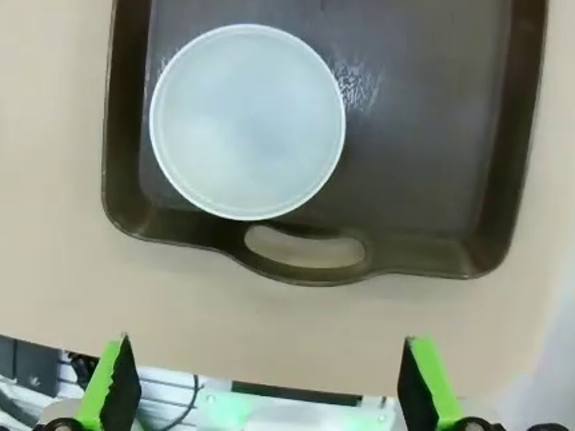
If I'm looking through this camera, how far away is the spot at pixel (18, 219)?
35.1 centimeters
please estimate depth for the spot at pixel (247, 12)
30.4 centimeters
the depth at the spot at pixel (554, 94)?
31.5 centimeters
How far is the spot at pixel (567, 371) from me, looking through this camera?
138.3 centimeters
